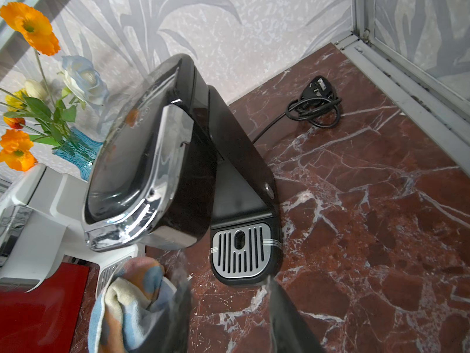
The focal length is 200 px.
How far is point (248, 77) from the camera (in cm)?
55.0
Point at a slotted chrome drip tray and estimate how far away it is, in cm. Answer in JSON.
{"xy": [241, 246], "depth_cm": 31.7}
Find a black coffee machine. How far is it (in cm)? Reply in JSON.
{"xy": [182, 178], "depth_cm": 15.6}
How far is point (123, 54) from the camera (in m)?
0.481
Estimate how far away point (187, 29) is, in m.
0.459
